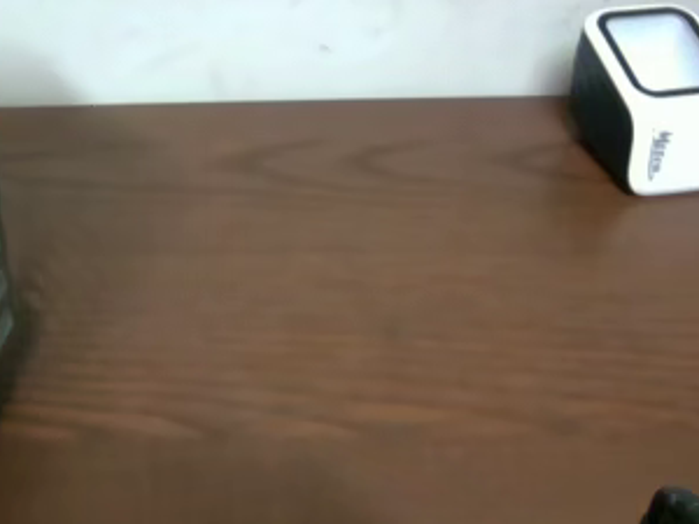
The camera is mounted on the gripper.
Q1. Say which is more distant from the camera: the spot at (373, 117) or the spot at (392, 432).
A1. the spot at (373, 117)

Q2. Say which is more distant from the camera: the spot at (273, 206) or the spot at (68, 327).
A2. the spot at (273, 206)

Q3. Say which is more distant from the camera: the spot at (164, 178) or the spot at (411, 334).
A3. the spot at (164, 178)

Q4. From the camera, how far is the spot at (280, 315)? Round it.
A4. ~42 cm

Q5. Judging from the image, how far is the spot at (273, 206) from the spot at (68, 327)? Round it.
A5. ~16 cm

Q6. How long would a straight line from the spot at (411, 334) to the spot at (392, 432) be? Round it.
A6. ~7 cm

